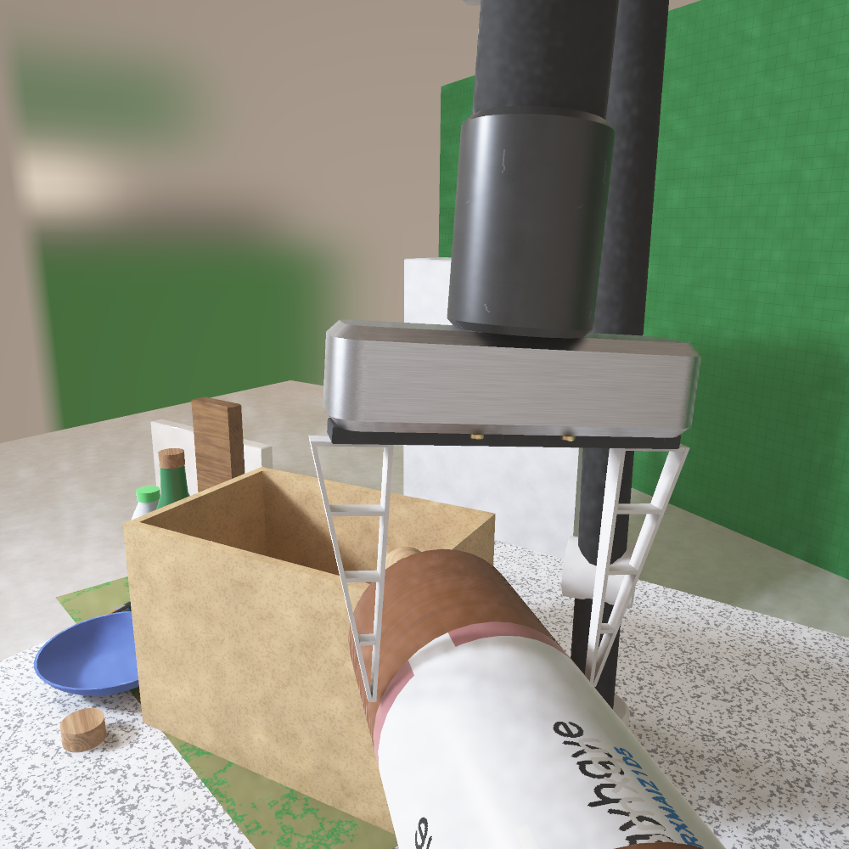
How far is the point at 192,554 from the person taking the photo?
0.66m

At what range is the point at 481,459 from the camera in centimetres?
240.7

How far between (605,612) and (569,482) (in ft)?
5.18

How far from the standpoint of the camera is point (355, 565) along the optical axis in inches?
32.31

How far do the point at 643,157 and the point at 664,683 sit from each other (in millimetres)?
579

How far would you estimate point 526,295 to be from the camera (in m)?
0.24

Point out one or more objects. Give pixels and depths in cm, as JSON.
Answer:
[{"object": "bottle", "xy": [500, 724], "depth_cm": 22.5}]

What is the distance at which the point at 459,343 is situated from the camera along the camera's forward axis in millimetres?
241

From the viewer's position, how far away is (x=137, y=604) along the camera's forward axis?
716mm

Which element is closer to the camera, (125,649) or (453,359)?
(453,359)

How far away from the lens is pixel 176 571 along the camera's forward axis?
677mm

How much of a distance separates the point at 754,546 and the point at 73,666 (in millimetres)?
3301

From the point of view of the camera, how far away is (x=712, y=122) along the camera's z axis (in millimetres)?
3491

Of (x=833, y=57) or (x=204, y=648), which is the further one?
(x=833, y=57)

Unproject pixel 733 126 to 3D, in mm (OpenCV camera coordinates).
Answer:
(1430, -1379, 3396)

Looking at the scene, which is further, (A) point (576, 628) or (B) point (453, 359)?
(A) point (576, 628)

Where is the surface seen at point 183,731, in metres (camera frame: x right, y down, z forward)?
(-0.238, 0.304, 0.725)

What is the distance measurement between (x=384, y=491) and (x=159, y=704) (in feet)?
1.94
